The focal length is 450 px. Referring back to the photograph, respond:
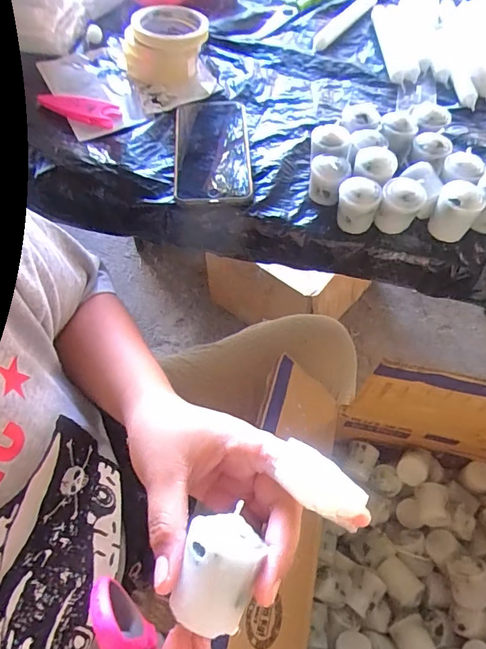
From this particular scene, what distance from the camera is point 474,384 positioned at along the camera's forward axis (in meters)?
0.424

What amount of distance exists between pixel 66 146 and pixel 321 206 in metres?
0.277

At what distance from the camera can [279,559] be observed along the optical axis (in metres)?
0.215

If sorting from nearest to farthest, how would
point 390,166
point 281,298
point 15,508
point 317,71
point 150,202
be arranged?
1. point 15,508
2. point 390,166
3. point 150,202
4. point 317,71
5. point 281,298

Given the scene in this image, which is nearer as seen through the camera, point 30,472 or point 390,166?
point 30,472

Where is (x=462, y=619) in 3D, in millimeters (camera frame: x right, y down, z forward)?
(229, 308, 468)

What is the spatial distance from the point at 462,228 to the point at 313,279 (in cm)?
51.0

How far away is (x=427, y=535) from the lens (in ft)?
1.715

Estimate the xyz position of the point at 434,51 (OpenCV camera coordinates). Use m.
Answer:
(0.275, -0.392, 0.643)

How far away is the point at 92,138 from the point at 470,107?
44.4 centimetres

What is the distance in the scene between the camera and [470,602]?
1.520 feet

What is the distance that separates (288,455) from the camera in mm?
232

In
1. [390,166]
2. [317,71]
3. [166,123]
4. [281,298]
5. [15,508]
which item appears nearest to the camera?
[15,508]

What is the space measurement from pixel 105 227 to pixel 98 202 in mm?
30

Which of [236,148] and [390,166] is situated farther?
[236,148]

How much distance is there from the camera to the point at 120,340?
0.358m

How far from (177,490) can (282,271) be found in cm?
73.3

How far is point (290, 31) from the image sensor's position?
608 millimetres

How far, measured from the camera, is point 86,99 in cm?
50.4

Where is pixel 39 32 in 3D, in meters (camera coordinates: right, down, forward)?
(-0.250, -0.359, 0.550)

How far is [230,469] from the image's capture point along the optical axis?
25.1cm

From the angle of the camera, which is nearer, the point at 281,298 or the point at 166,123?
the point at 166,123

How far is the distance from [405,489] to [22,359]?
472mm
